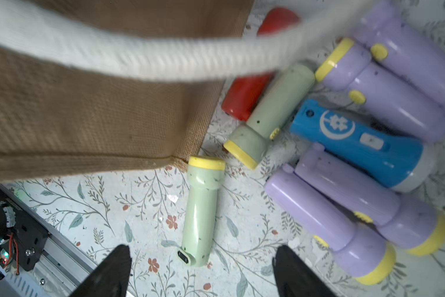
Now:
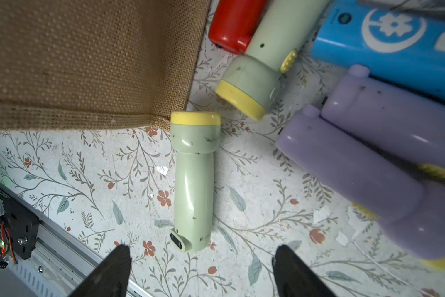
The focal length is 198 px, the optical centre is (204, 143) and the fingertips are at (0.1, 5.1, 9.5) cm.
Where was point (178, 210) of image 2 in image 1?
[187, 231]
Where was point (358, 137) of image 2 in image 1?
[318, 189]
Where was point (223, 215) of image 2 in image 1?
[220, 240]
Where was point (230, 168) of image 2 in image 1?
[228, 202]
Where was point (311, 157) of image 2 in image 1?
[288, 199]
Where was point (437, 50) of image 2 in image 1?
[360, 142]
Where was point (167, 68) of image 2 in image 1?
[188, 124]
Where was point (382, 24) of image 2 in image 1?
[331, 121]
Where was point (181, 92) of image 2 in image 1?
[196, 142]
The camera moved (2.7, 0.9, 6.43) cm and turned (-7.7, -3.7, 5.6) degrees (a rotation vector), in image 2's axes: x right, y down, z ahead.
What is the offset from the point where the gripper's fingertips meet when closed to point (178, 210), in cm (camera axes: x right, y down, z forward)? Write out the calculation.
In image 1: (187, 231)
Lens distortion: small
Corrected for the turn = (187, 231) rotated by (7.7, 3.7, -5.6) degrees = (207, 201)
Disparity in x = 207 - 178 = 29 px
Pixels from centre = 207 - 204 = 3 px
Depth = (focal length * move right - pixels from centre * move ahead) / disparity = (198 * 2.7 - 3 * 6.43) / 29 = (534.6 - 19.29) / 29 = 515.31 / 29 = 17.8 cm
Right of the camera: about -2.3 cm
Down from the camera: about 5.6 cm
From the fingertips = (right, down, depth) - fingertips = (-2.3, 5.6, 17.8) - (0.1, 5.1, 9.5) = (-2.4, 0.5, 8.3) cm
Between the fingers? no
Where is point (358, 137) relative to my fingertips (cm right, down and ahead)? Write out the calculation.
In image 1: (318, 189)
Lens distortion: small
Corrected for the turn = (318, 189) rotated by (7.7, 3.7, -5.6) degrees = (336, 151)
Disparity in x = 336 - 358 = -22 px
Pixels from centre = 336 - 204 = 132 px
Depth = (focal length * move right - pixels from centre * move ahead) / disparity = (198 * 2.7 - 132 * 6.43) / (-22) = (534.6 - 848.76) / (-22) = -314.16 / (-22) = 14.3 cm
Right of the camera = (x - centre x) * depth / focal length = (358 - 204) * 14.3 / 198 = 11.1 cm
Down from the camera = (y - centre y) * depth / focal length = (137 - 143) * 14.3 / 198 = -0.4 cm
From the fingertips = (right, down, depth) - fingertips = (11.1, -0.4, 14.3) - (0.1, 5.1, 9.5) = (11.0, -5.5, 4.8) cm
Between the fingers? no
